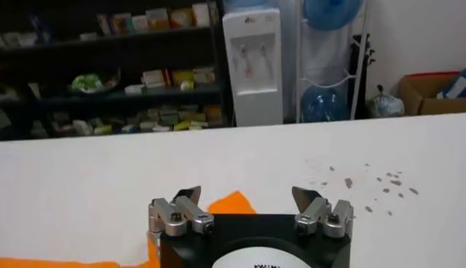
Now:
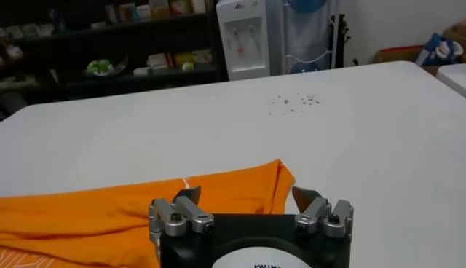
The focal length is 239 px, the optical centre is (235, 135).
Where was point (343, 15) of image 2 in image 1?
[368, 35]
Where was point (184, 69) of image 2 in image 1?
[183, 89]
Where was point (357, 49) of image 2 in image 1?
[381, 73]
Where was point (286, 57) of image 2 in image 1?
[301, 81]
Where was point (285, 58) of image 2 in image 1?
[299, 82]
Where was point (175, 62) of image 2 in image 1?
[172, 80]
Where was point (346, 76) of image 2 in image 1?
[443, 136]
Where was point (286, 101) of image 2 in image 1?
[350, 186]
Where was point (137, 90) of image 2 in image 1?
[129, 109]
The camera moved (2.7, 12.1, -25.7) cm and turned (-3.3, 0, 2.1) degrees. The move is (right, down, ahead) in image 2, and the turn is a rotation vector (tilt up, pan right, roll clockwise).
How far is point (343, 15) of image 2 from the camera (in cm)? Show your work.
In image 1: (368, 35)
Lens distortion: small
With the camera's turn undone = (368, 35) rotated by (3.3, 0, -2.1) degrees = (367, 13)
Parallax in x = 367 - 343 = 24 px
Pixels from centre = 367 - 235 = 132 px
Depth = (focal length * move right - pixels from centre * move ahead) / parallax = (239 * 2.7 - 132 * (-25.7)) / 24 = (645.3 - (-3392.4)) / 24 = 4037.7 / 24 = 168.2 cm
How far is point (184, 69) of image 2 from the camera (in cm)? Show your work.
In image 1: (183, 89)
Lens distortion: small
With the camera's turn undone = (183, 89) rotated by (3.3, 0, -2.1) degrees = (180, 77)
Parallax in y = 77 - 69 = 8 px, too small to triangulate
Estimated depth: about 182.0 cm
